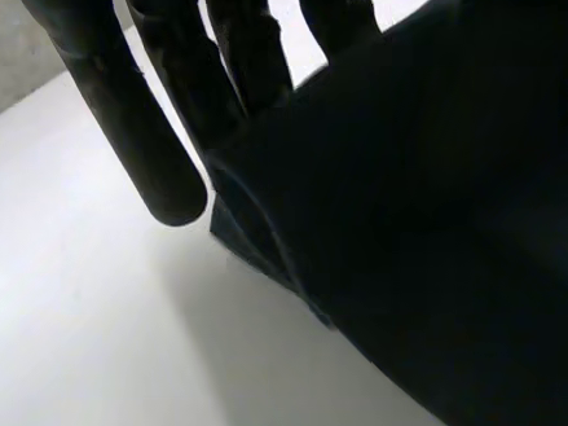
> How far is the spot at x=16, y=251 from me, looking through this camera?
The depth is 28.7 centimetres.
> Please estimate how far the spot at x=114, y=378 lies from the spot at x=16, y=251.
I get 14.3 centimetres.
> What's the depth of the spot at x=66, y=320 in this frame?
21.8 centimetres.
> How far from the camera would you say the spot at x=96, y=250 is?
24.8 centimetres or so.
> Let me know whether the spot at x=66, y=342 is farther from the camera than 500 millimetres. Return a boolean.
false
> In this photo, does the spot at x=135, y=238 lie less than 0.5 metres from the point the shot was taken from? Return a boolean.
true
